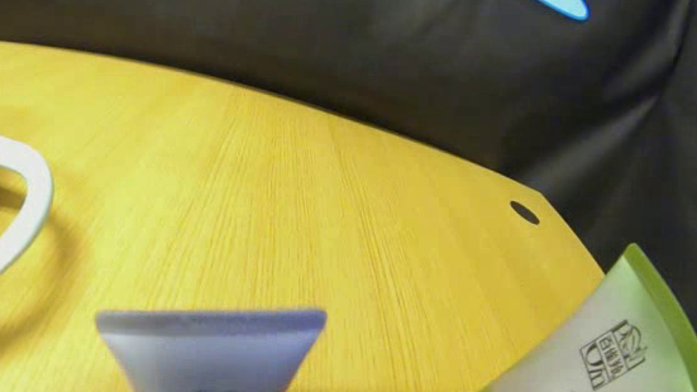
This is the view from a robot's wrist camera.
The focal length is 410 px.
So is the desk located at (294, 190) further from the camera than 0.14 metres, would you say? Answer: yes
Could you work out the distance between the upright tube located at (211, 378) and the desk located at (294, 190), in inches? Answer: 11.2 inches
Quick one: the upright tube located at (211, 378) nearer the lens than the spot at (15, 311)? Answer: yes
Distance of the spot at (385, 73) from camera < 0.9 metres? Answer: yes
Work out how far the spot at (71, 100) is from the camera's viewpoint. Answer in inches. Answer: 13.3 inches
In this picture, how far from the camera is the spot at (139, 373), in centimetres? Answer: 5.9 centimetres
